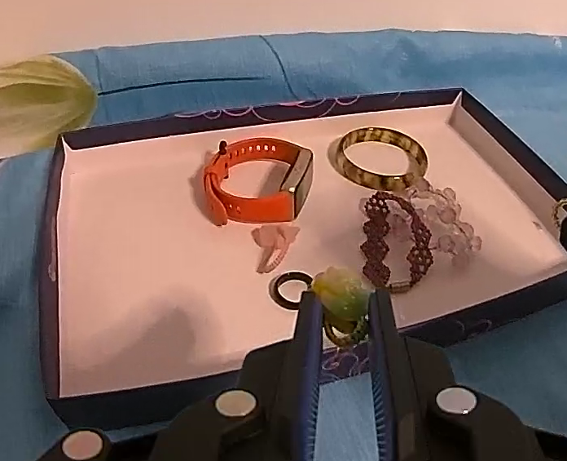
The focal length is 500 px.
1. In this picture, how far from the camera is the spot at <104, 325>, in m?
0.226 meters
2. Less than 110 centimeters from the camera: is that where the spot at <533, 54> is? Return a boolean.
true
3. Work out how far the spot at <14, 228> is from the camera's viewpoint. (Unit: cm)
26.8 centimeters
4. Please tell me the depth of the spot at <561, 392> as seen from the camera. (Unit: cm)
20.7 centimeters
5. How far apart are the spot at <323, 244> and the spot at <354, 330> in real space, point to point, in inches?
5.9 inches
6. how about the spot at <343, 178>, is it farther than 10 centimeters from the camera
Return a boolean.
true
